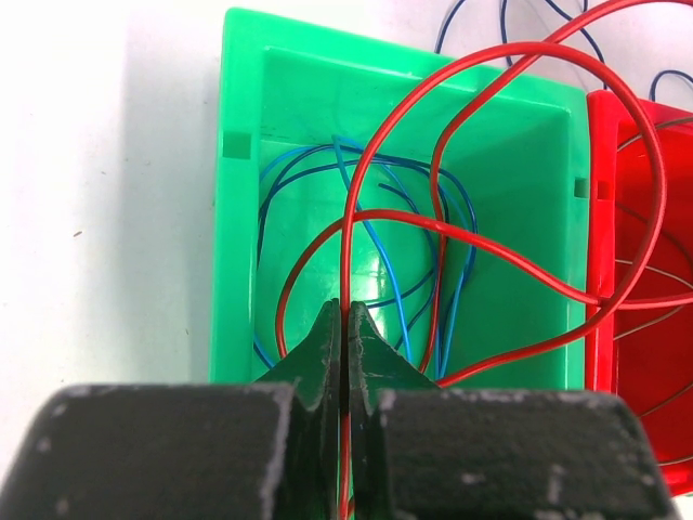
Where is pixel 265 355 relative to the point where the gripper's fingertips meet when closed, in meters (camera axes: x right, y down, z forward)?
(-0.031, 0.022, 0.027)

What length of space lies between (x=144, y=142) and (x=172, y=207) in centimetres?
2.8

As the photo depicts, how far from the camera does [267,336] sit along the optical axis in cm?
17.8

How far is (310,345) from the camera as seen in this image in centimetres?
10.5

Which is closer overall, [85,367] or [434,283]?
[85,367]

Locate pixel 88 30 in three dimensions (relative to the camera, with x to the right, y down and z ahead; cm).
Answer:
(-9.8, -8.8, 16.2)

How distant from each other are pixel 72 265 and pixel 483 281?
163 millimetres

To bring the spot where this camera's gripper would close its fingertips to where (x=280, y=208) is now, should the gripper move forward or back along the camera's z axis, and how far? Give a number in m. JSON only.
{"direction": "forward", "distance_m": 0.032}

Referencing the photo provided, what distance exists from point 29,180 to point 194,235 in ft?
0.197

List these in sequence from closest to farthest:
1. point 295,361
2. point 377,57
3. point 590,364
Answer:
1. point 295,361
2. point 377,57
3. point 590,364

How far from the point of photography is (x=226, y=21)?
105 millimetres

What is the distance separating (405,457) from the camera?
1.21 inches

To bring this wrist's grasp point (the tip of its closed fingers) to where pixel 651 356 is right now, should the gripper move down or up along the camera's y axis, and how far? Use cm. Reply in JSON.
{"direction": "down", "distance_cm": 3.4}

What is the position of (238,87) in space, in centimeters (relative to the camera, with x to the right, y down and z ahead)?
(-2.7, -4.3, 10.6)

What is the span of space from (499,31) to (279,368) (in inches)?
8.69

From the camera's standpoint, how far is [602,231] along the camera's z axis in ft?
0.463

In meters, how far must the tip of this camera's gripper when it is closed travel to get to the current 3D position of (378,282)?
0.049

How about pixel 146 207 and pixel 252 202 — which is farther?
pixel 146 207

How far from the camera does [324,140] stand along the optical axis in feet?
0.568

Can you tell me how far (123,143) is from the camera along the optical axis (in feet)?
0.541

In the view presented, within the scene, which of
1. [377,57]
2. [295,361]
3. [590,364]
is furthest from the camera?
[590,364]

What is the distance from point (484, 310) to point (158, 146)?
14.9 cm

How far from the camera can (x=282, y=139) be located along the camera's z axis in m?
0.172

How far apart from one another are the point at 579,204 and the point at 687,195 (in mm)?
101

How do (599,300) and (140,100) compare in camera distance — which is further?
(140,100)

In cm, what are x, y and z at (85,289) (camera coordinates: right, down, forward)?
(-9.8, 1.1, 16.0)

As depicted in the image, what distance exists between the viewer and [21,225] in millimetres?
154
